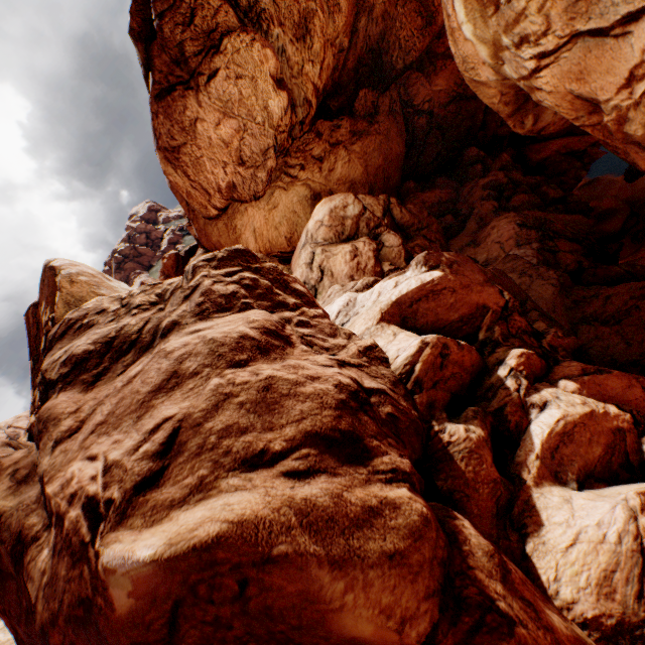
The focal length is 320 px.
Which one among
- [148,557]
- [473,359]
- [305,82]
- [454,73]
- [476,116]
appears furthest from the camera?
[476,116]

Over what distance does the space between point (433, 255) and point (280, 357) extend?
27.3 feet

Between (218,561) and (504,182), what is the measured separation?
36610 millimetres

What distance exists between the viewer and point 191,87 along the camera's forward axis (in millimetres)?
24125

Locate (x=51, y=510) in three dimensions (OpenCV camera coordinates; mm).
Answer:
(-6696, 4651, 7980)

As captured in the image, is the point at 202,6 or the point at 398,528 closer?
the point at 398,528

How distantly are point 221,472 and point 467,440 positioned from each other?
7.06m

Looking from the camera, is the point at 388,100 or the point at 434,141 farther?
the point at 434,141

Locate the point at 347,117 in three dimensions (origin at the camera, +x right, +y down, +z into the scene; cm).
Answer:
(242, -2014, 3167)

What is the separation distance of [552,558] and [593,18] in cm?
1449

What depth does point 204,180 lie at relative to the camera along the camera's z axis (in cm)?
2766

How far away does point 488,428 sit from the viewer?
1016 cm

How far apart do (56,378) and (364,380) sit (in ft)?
37.0

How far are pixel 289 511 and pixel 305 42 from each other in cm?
2946

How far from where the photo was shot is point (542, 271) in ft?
68.9

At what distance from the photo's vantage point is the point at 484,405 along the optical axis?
11703 millimetres

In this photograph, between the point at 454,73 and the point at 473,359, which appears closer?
the point at 473,359

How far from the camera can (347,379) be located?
9.12 metres

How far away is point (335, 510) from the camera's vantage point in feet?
21.1

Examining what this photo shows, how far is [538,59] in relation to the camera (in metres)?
10.9

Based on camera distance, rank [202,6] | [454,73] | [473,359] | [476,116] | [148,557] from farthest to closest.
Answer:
[476,116]
[454,73]
[202,6]
[473,359]
[148,557]

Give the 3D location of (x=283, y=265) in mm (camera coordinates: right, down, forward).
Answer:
(-3884, -5700, 32281)

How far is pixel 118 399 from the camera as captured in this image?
9430mm
